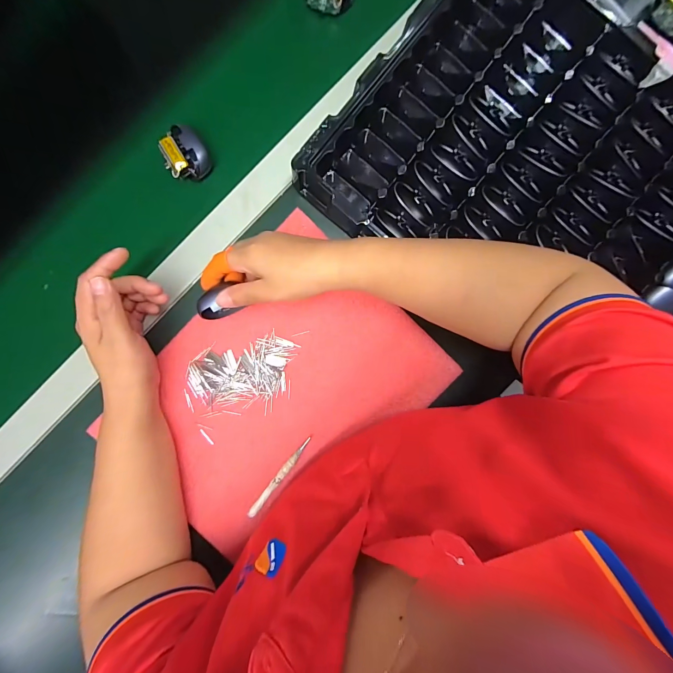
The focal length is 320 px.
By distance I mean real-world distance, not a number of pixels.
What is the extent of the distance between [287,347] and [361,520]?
0.629 feet

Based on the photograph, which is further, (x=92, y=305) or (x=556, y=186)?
(x=556, y=186)

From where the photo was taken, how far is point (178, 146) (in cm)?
34.4

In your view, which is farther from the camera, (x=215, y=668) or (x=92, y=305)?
(x=92, y=305)

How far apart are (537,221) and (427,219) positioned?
0.115 meters

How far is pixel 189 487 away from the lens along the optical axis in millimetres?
366

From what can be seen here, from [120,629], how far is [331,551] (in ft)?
0.671

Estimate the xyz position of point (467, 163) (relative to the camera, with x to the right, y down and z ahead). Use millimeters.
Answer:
(142, -188, 348)

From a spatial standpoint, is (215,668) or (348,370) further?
(348,370)

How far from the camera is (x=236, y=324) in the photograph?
14.19 inches

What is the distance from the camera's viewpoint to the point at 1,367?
2.247 feet

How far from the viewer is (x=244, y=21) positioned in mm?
467

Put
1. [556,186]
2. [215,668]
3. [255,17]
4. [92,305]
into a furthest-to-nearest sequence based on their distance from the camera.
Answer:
[255,17], [556,186], [92,305], [215,668]

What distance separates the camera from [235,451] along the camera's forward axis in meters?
0.366

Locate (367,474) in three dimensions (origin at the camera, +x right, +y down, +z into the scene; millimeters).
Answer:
(26, 115, 266)

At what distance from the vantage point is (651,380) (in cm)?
16.8

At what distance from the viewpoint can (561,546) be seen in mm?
145

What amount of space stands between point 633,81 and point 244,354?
0.513m

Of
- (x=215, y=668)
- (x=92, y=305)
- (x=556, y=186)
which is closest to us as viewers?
(x=215, y=668)

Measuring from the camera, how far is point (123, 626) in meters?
0.267

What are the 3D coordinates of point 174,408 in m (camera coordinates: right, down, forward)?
(-0.184, 0.081, 0.363)

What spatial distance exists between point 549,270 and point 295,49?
0.540 meters

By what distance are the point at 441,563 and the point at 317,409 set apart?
215 millimetres
